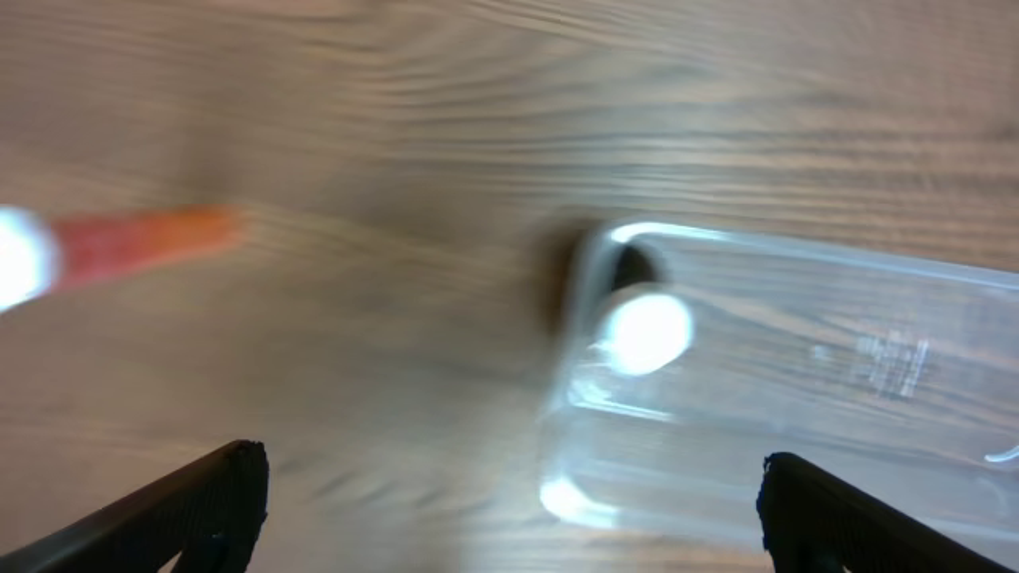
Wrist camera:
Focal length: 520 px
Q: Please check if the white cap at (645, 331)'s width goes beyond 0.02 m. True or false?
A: true
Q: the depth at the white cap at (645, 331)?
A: 190 mm
